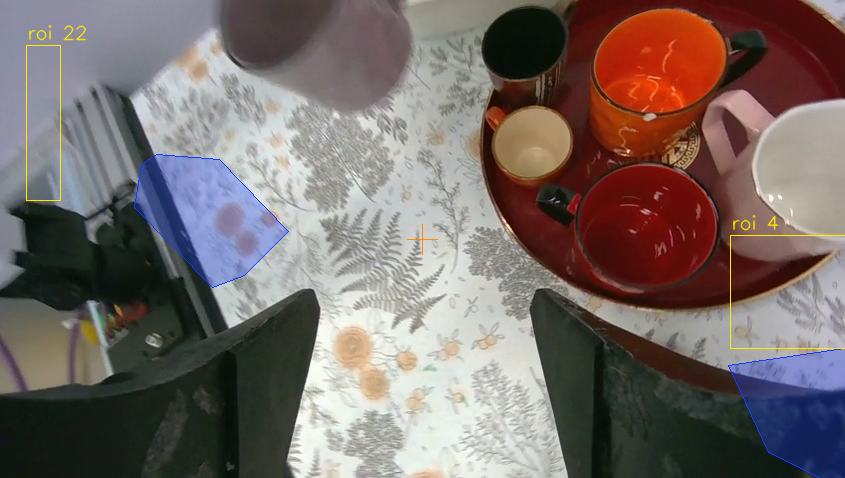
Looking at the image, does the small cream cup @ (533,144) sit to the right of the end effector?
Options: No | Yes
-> Yes
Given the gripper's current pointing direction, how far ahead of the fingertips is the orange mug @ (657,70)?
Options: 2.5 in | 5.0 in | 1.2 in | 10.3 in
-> 10.3 in
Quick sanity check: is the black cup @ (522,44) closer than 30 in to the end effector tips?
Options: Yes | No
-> Yes
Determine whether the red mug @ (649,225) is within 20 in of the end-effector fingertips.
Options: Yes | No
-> Yes
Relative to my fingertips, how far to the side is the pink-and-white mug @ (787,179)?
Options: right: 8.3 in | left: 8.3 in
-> right: 8.3 in
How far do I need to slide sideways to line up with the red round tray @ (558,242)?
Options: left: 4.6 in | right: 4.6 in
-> right: 4.6 in
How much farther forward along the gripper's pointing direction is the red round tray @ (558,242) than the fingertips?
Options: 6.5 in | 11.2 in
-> 6.5 in
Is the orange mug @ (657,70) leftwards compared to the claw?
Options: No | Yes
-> No
